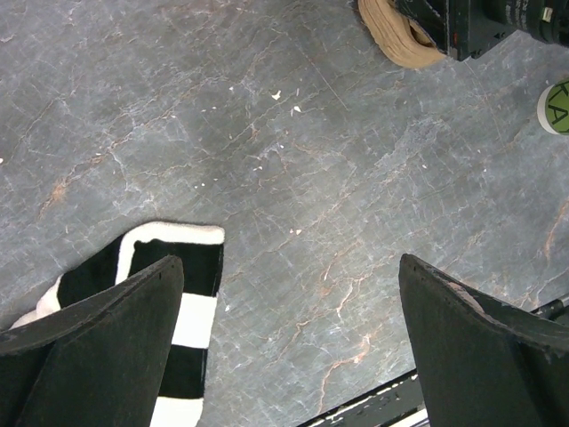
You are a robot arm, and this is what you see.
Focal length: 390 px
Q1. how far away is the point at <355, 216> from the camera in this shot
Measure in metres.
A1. 0.423

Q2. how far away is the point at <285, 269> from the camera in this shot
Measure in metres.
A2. 0.415

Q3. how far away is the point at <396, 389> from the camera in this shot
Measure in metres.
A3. 0.451

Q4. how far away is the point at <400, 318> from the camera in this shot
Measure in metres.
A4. 0.445

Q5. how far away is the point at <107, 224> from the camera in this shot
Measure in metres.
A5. 0.379

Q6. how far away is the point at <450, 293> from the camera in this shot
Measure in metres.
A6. 0.100

